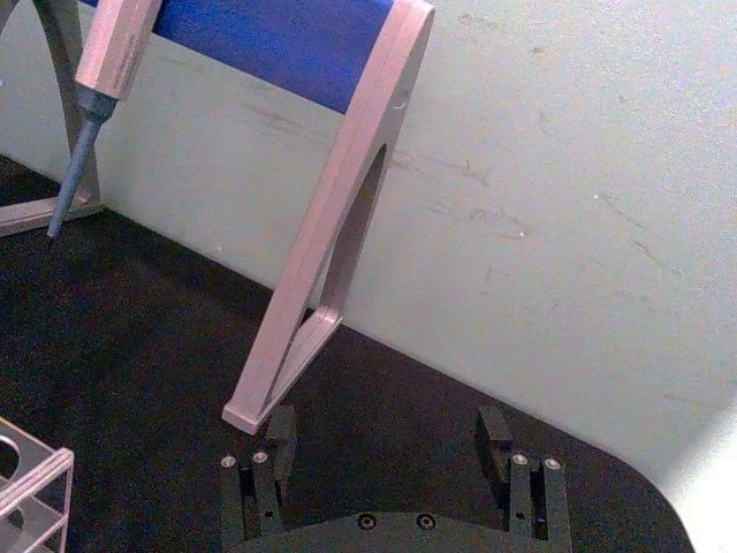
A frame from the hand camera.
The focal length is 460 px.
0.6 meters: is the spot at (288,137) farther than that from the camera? no
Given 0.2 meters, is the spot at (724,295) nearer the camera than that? no
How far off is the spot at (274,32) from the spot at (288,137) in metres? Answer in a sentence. The spot at (274,32) lies at a distance from the spot at (288,137) of about 0.148 meters.
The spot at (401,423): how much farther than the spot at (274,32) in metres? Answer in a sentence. Taking the spot at (274,32) as the reference, the spot at (401,423) is farther away by 0.092 meters.
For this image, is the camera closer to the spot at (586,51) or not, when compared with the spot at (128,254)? yes
